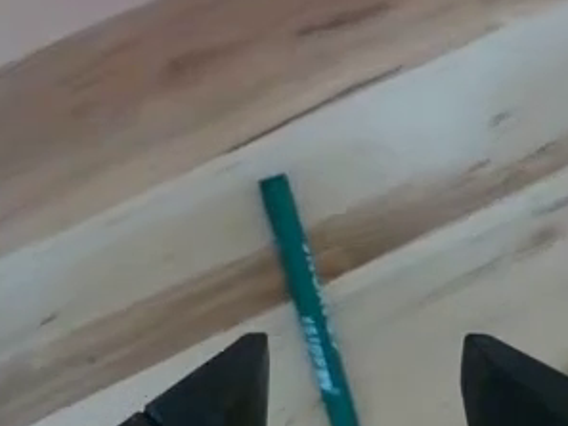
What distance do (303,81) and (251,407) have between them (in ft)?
0.352

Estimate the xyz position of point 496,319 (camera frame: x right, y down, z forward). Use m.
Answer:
(0.063, 0.032, 0.179)

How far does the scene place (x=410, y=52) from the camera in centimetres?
17.4

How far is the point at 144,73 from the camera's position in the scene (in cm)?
16.9

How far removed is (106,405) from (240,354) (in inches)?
3.73

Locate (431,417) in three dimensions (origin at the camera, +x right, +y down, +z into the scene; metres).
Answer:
(0.044, 0.061, 0.179)

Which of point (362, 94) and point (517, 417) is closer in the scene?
point (517, 417)

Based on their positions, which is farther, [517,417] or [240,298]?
[240,298]

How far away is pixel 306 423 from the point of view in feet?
0.580

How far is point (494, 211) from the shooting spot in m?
0.177

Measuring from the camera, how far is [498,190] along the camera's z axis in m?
0.177

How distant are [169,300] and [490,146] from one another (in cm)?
10.1

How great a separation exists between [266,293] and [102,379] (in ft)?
0.169

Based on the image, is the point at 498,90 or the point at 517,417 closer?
the point at 517,417

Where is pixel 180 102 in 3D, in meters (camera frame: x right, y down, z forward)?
(-0.027, -0.029, 0.170)

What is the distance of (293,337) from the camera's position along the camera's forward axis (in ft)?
0.575

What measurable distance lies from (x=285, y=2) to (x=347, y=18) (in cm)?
1.7

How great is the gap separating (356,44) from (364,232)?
52 mm

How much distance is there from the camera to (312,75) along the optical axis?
0.564ft

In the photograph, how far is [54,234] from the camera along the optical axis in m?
0.169

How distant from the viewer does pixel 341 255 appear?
175 mm
